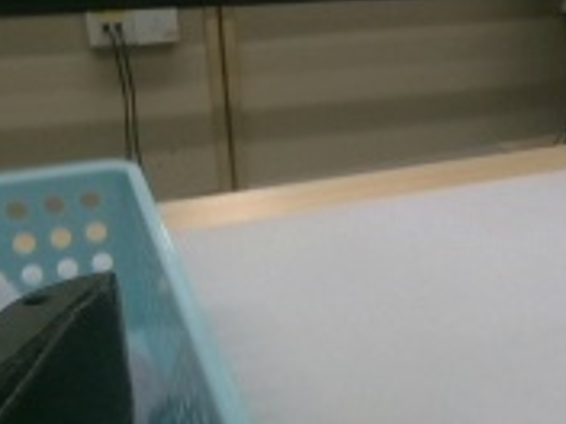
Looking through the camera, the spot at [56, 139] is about 57.4in away.
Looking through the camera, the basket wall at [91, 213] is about 13.1in away.
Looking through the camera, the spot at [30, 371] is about 2.9in away.
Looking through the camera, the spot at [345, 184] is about 22.6in away.
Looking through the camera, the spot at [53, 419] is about 3.0in away.
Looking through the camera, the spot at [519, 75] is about 69.6in away.
